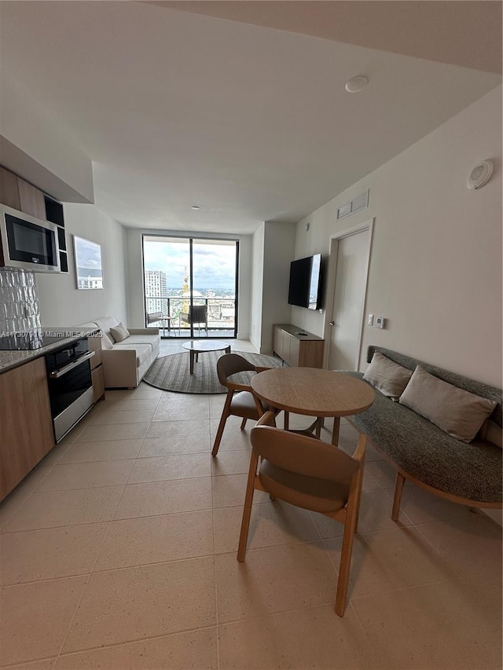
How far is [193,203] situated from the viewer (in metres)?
4.08

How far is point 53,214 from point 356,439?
3731 millimetres

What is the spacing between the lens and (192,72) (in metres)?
1.60

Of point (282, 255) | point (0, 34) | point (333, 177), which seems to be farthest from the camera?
point (282, 255)

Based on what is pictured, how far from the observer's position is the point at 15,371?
66.7 inches

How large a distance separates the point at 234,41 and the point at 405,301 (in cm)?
219

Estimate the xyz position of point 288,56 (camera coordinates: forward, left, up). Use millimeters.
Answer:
(1462, -203, 1547)

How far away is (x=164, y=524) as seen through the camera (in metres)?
1.58

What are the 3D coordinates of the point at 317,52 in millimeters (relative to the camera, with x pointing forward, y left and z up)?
(1424, -360, 1532)

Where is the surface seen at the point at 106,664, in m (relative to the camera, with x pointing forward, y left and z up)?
(1.00, 0.55, -1.25)

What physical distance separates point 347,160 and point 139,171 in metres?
2.28

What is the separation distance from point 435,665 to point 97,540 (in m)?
1.65

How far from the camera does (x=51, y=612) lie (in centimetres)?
115

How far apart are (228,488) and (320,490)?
0.86 m

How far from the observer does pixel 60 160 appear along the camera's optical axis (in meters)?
2.17

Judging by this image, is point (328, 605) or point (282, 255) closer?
point (328, 605)

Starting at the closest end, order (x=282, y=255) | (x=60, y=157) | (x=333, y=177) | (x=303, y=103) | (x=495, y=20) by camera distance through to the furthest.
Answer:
(x=495, y=20) → (x=303, y=103) → (x=60, y=157) → (x=333, y=177) → (x=282, y=255)

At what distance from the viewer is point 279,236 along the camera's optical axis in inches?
208

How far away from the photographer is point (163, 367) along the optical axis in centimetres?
445

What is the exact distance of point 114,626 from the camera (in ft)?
3.64

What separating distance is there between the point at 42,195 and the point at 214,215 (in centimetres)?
279

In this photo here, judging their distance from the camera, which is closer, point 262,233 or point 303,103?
point 303,103

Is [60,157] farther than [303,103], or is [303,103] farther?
[60,157]
